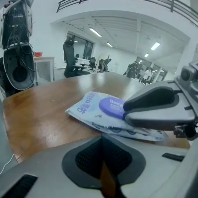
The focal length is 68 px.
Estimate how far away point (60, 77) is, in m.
2.363
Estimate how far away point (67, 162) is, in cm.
4.5
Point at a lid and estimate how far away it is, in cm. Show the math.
Location: (111, 106)
Opposite edges: (99, 103), (123, 110)
Apparent size = √((123 − 99)² + (110 − 103)²) = 25 px
Real size ≈ 4.8 cm
Distance = focal length × real size ÷ apparent size = 68 × 4.8 ÷ 25 = 13.1 cm
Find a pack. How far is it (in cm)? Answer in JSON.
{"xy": [90, 108], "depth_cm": 13.0}
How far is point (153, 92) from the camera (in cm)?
10.3
